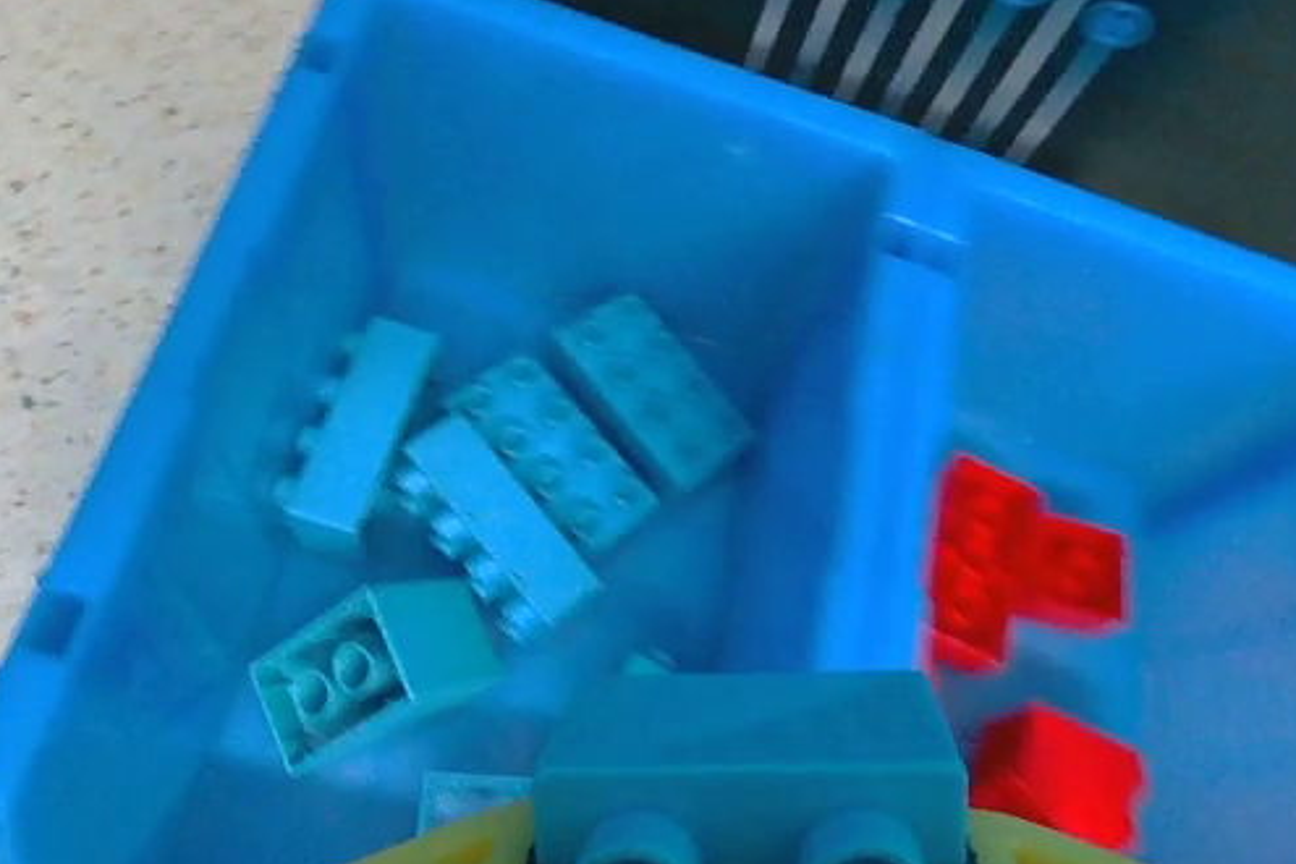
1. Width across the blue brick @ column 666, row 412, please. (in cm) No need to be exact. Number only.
3
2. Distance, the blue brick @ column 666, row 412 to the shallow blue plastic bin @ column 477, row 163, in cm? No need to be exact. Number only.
9
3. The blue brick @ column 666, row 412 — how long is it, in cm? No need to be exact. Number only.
6
